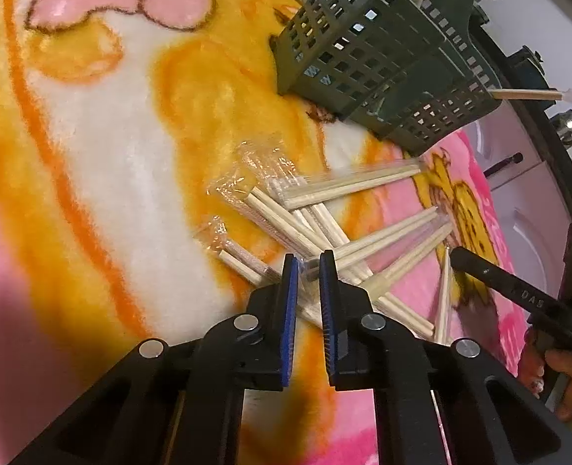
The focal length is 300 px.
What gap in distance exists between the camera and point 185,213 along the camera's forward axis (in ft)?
0.405

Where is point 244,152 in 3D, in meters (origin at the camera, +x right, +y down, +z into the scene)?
(-0.022, -0.041, 0.154)

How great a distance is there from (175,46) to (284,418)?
8.08 inches

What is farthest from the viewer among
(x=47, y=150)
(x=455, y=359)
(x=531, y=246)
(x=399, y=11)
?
(x=531, y=246)

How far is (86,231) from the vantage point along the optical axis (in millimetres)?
95

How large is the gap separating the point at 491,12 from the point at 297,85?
1.479 meters

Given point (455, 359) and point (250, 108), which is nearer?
point (455, 359)

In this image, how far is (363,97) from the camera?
0.675 feet

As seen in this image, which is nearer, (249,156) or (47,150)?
(47,150)

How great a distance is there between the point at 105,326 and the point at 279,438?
82mm

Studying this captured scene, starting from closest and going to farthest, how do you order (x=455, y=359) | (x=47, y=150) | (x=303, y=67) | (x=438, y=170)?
(x=455, y=359) < (x=47, y=150) < (x=303, y=67) < (x=438, y=170)

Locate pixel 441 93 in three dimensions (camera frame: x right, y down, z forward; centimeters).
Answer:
(12.5, -10.9, 20.2)

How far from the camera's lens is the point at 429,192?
0.283 meters

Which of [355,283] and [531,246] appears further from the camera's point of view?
[531,246]

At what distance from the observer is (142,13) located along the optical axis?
141 millimetres

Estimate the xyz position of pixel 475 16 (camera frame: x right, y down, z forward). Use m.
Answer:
(0.607, -0.673, 0.643)

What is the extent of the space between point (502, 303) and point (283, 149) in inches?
13.90

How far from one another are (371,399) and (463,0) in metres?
0.317

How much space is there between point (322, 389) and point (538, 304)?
0.175 metres

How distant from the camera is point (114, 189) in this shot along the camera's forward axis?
107 mm

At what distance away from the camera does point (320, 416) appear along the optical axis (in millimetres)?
124

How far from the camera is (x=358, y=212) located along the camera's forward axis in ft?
0.640

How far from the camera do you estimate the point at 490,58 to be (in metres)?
0.490
